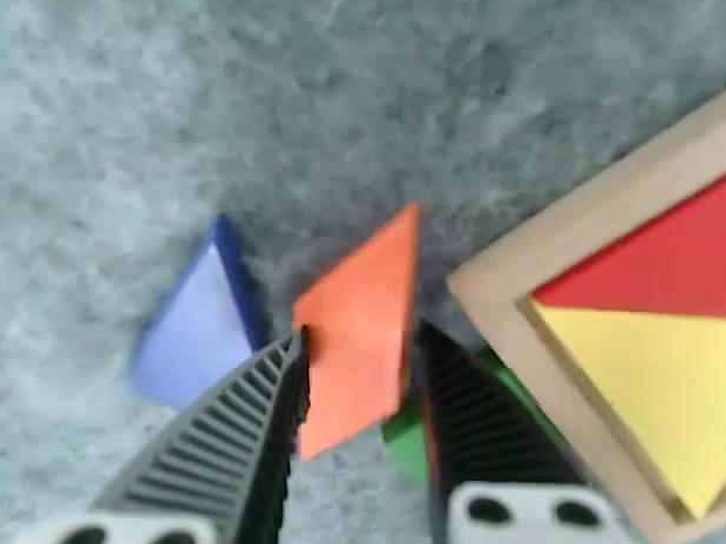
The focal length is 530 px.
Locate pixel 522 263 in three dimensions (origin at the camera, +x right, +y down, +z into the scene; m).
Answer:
(0.033, -0.002, 0.108)

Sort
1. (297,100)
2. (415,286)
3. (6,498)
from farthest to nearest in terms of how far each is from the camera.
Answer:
(6,498) → (415,286) → (297,100)

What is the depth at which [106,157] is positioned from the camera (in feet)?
0.339

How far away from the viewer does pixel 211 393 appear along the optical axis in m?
0.099

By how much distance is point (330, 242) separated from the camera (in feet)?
0.374

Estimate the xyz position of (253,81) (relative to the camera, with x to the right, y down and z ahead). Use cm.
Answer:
(-2.0, -3.5, 9.8)

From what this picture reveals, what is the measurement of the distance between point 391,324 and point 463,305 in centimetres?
1.7

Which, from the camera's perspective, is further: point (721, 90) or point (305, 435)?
point (305, 435)

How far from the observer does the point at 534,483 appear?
0.265 ft

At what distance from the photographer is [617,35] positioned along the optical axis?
0.097 metres

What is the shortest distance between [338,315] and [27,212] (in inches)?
2.61

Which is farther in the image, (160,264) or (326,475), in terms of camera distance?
(326,475)

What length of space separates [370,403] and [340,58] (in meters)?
0.072

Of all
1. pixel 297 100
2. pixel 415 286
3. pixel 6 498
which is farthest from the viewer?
pixel 6 498

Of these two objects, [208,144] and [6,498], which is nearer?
[208,144]

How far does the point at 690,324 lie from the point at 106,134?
0.418ft

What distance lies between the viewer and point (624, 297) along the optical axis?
11.2 cm

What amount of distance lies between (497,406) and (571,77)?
0.063 metres

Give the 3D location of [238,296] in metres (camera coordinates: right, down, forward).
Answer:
(-0.026, 0.005, 0.109)

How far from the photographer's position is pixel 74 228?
0.361 feet

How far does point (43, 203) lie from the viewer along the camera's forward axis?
0.107 metres

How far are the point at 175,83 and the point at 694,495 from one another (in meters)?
0.166

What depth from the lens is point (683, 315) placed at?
11.6 centimetres
